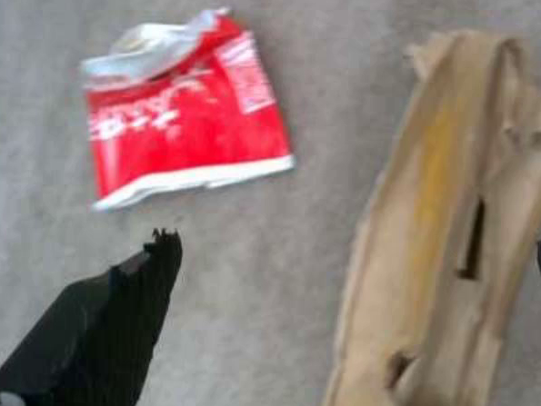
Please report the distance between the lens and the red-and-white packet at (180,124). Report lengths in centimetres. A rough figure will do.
About 34 centimetres from the camera.
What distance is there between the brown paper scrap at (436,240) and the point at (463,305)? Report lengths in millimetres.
That's roughly 37 millimetres.
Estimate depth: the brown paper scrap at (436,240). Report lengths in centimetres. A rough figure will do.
It's about 20 centimetres away.
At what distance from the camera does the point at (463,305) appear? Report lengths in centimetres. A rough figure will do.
Depth: 22 centimetres.
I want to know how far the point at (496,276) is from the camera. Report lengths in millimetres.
Looks like 235 millimetres.
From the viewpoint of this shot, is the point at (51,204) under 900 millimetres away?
Yep.
